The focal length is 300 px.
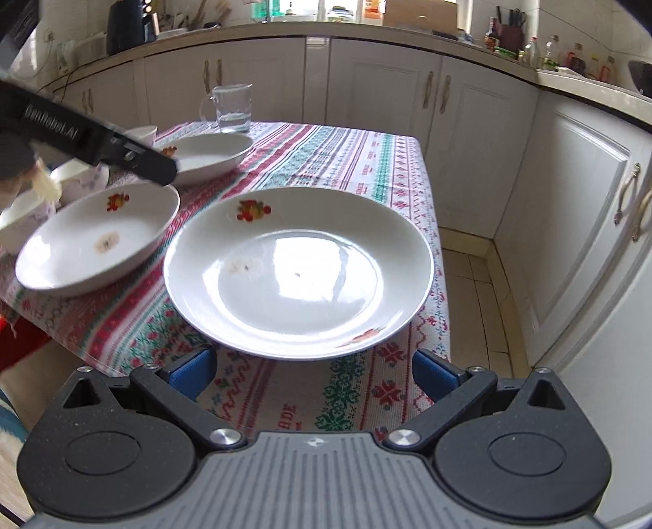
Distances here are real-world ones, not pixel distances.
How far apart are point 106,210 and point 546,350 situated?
0.945 meters

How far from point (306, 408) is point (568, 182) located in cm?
88.3

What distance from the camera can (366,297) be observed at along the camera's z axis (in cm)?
20.5

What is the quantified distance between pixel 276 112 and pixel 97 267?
101.9cm

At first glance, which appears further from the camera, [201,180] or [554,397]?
[201,180]

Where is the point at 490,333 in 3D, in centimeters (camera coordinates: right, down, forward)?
(59.1, 17.9, 89.5)

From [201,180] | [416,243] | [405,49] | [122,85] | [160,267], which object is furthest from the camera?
[122,85]

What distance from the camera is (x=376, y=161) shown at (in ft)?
1.416

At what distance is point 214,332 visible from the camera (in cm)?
14.2

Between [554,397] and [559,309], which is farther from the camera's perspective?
[559,309]

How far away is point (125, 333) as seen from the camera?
17.8 centimetres

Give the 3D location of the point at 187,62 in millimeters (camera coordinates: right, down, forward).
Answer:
(-524, -894, 922)

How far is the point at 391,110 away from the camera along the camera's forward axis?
929 mm

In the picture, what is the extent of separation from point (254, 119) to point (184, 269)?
1.082m

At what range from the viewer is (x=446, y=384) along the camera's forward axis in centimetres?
9.7

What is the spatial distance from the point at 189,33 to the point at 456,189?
1.224 meters

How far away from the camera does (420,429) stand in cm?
6.0

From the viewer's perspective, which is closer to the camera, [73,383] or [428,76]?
[73,383]

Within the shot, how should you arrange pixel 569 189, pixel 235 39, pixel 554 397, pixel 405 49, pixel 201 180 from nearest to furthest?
pixel 554 397 → pixel 201 180 → pixel 569 189 → pixel 405 49 → pixel 235 39

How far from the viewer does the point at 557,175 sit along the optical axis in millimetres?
638

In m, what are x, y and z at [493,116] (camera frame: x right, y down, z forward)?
(0.622, -0.573, 0.818)

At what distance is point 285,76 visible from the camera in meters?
0.925

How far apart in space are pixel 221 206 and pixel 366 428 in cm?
20.2
